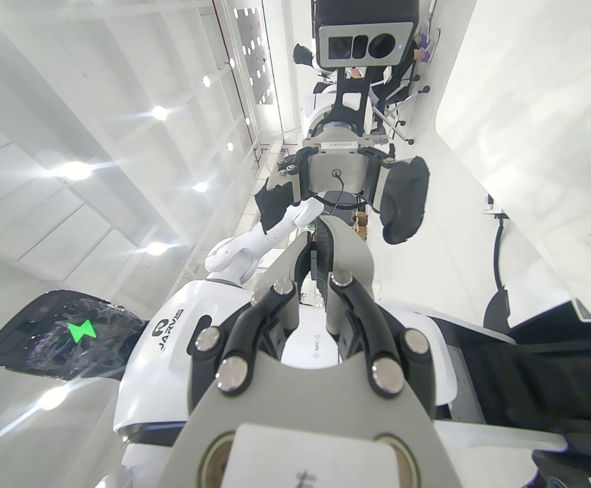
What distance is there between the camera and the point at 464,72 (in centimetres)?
44.1

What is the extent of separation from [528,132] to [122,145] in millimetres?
4797

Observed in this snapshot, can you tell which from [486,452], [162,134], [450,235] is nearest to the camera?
[486,452]

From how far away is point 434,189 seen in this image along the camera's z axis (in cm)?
188.1

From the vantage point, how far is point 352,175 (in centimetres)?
20.0

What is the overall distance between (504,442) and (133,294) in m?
5.169

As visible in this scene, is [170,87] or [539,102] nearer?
[539,102]

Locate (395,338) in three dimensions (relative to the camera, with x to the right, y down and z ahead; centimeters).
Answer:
(2.9, 3.8, 7.2)

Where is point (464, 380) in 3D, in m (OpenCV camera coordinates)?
(0.417, 0.419, 0.568)

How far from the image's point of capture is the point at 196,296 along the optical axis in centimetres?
43.4

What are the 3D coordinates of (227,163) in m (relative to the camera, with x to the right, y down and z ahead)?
(-2.363, -1.798, 5.678)

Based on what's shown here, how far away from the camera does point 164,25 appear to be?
3822mm

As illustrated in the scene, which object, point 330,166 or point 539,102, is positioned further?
point 539,102

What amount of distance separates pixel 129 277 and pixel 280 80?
233.78 inches

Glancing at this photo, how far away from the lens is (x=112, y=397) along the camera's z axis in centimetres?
342.8

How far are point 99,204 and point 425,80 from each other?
485.4cm

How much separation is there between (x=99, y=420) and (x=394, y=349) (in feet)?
18.521

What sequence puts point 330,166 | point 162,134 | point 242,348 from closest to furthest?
point 242,348 → point 330,166 → point 162,134

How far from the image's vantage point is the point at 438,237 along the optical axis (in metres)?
1.770

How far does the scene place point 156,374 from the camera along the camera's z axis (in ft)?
1.130

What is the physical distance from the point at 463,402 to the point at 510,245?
2.965 feet

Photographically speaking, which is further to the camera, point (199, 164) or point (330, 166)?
point (199, 164)

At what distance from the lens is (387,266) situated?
322.9cm
